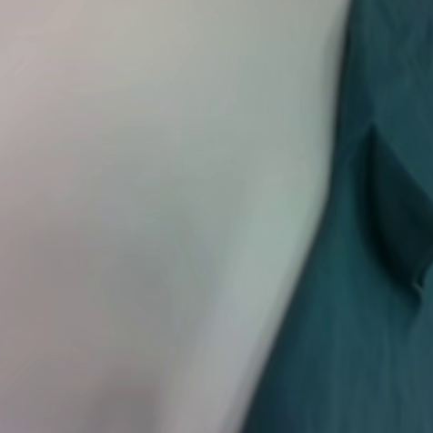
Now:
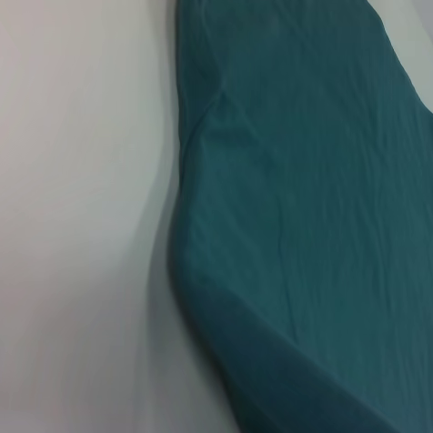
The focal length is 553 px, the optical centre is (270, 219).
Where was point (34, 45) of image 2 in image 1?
[258, 76]
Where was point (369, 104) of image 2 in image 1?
out of view
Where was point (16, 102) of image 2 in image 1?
[245, 116]
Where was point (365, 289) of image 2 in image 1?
out of view
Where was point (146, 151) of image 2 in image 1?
[312, 166]
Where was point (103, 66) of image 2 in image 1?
[294, 97]
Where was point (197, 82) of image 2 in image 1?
[350, 117]
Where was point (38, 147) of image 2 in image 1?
[253, 151]
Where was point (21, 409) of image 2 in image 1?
[228, 331]
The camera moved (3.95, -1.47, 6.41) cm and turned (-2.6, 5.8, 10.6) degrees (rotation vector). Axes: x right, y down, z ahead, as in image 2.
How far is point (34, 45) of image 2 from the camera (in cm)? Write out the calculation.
In image 1: (258, 76)
Lens distortion: small
Without the rotation = (258, 76) rotated by (2.6, -5.8, -10.6) degrees = (172, 57)
Parallax in x = 172 - 34 = 138 px
Pixels from centre = 172 - 270 = -98 px
Depth = (focal length * move right - pixels from centre * move ahead) / parallax = (553 * 3.95 - (-98) * 6.41) / 138 = (2184.35 - (-628.18)) / 138 = 2812.53 / 138 = 20.4 cm
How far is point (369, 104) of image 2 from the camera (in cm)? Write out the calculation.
In image 1: out of view, so can't triangulate
Depth ~ 57.5 cm
